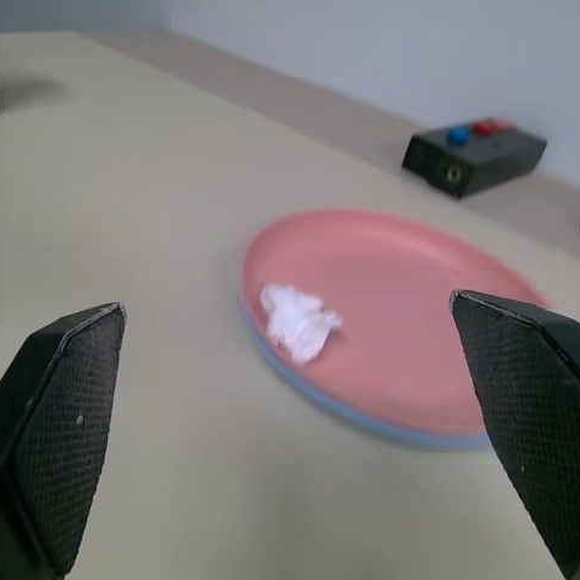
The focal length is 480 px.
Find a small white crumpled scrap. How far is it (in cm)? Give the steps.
Location: (295, 323)
Endpoints: (262, 290), (323, 345)
Size in pixels = sqrt((323 - 262)^2 + (345 - 290)^2) = 82 px
Real size: about 5.2 cm
Depth = focal length * real size / size in pixels = 480 * 5.2 / 82 = 30.4 cm
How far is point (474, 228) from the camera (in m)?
0.466
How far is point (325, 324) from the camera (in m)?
0.288
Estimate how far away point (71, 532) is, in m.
0.071
